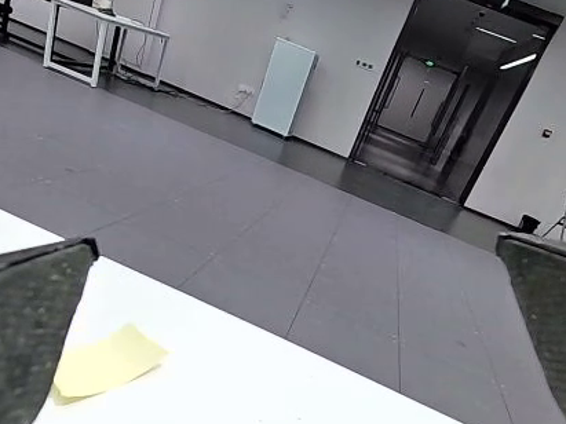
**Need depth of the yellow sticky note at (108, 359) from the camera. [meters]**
About 0.358 m

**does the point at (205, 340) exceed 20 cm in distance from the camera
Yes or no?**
Yes

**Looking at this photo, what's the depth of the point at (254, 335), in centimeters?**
About 44.4 cm

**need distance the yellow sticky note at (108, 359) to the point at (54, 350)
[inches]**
About 12.0 in

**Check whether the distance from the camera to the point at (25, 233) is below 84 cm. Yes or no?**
Yes

